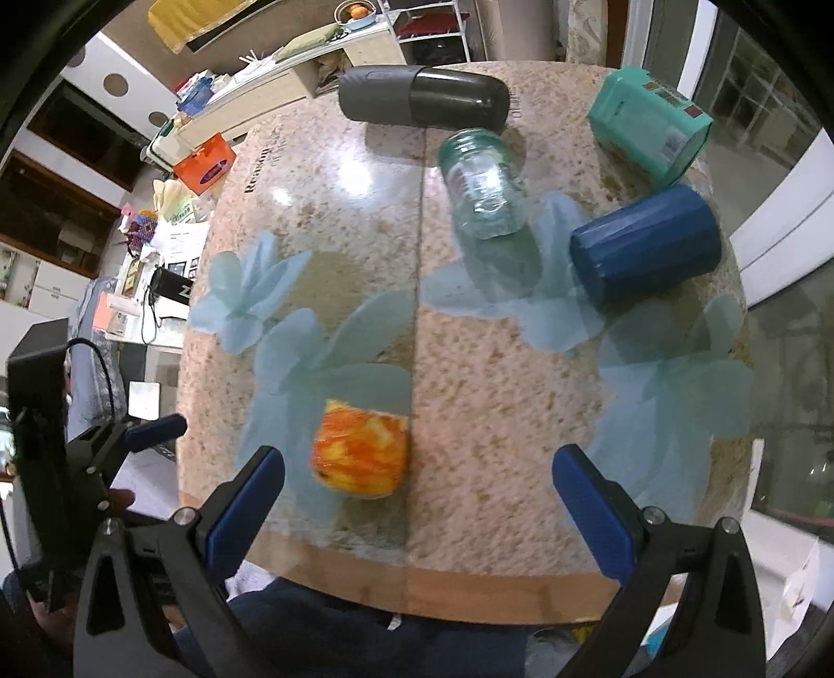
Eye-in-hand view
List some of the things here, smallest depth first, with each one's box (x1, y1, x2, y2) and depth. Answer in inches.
blue cup: [570, 185, 722, 307]; 6.5 in
orange bag: [311, 400, 408, 499]; 7.6 in
green plastic container: [438, 128, 526, 239]; 7.9 in
black cylindrical bottle: [339, 65, 510, 133]; 9.3 in
orange bag: [173, 133, 236, 195]; 24.7 in

